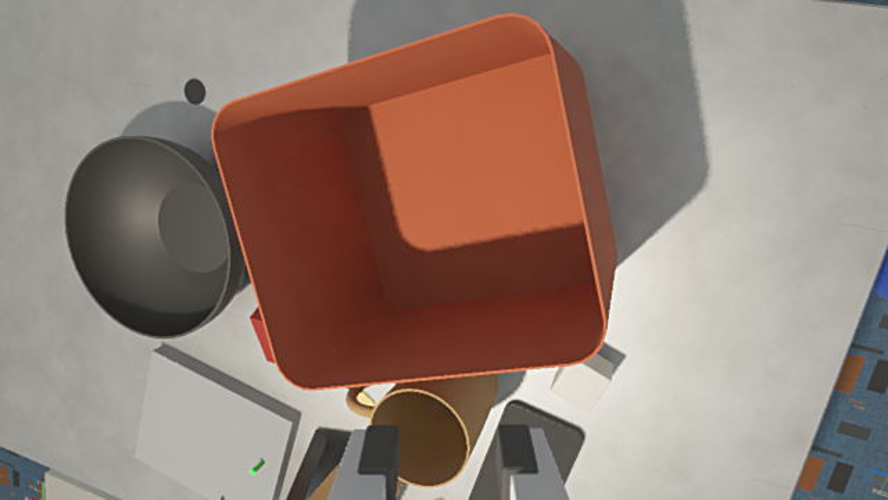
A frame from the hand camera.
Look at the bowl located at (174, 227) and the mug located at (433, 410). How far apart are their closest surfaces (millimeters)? 144
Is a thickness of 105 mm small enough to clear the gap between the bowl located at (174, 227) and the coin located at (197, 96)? No
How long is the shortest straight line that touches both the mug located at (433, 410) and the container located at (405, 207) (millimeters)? 34
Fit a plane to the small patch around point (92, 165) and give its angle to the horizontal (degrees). 84
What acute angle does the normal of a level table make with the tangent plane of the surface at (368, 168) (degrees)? 90
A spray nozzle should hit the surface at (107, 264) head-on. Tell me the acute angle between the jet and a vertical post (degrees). 67
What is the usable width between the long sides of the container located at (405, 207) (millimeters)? 191
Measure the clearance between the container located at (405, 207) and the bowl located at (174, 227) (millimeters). 98
